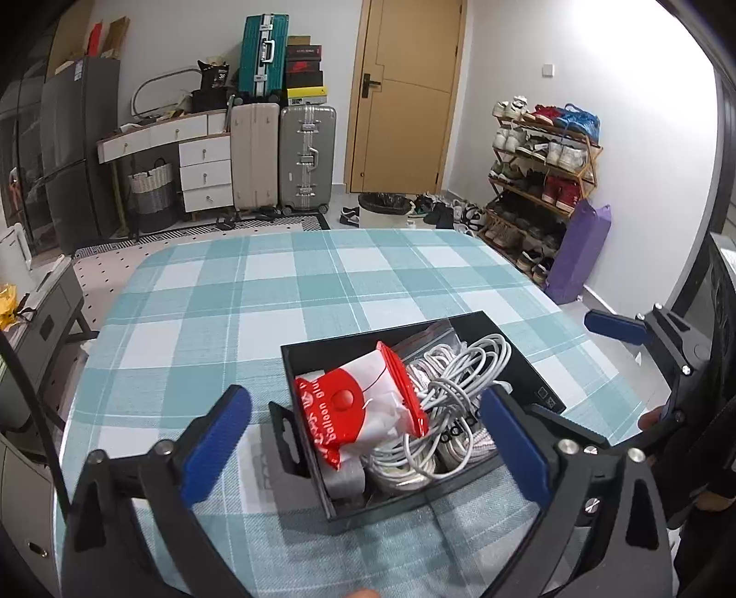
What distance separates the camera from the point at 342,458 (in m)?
0.131

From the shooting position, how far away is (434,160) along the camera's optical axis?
228.6 centimetres

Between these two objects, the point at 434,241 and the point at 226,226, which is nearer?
the point at 434,241

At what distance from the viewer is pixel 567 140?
3.366 feet

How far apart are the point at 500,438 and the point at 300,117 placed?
1792 mm

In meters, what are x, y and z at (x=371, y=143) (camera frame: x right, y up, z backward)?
(0.041, 1.334, -2.049)

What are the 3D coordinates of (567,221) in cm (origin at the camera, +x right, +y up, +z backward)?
(110.8, 46.7, -122.5)

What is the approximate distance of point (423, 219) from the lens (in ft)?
6.147

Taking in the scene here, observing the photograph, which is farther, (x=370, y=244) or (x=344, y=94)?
(x=344, y=94)

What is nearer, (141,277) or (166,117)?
(141,277)

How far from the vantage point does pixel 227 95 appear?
1.217 meters

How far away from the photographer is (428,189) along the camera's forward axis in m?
2.467

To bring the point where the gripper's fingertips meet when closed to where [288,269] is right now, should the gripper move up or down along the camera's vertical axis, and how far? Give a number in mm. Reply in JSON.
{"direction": "up", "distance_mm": 87}

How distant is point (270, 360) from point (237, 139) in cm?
165.4

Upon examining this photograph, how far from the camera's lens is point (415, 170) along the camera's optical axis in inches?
90.91

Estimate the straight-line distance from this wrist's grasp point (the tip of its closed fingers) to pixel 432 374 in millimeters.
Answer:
80

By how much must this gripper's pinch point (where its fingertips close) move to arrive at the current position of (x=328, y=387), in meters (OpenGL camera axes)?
(-0.021, -0.009, -0.017)

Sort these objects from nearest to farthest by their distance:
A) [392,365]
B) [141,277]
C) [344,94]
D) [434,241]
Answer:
[392,365]
[141,277]
[434,241]
[344,94]

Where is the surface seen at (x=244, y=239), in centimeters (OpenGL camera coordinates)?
(-22.1, 12.0, -46.9)

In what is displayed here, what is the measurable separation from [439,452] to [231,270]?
366mm

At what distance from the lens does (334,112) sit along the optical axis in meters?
1.417

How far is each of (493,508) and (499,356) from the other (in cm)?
12.5

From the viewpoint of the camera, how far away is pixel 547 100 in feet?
3.777

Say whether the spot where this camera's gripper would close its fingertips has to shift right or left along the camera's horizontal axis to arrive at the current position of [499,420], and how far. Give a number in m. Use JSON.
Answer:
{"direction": "right", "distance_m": 0.049}

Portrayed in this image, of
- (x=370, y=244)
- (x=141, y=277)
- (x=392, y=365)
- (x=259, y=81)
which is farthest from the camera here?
(x=259, y=81)

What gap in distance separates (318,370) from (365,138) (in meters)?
2.282

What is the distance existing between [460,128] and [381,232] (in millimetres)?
2265
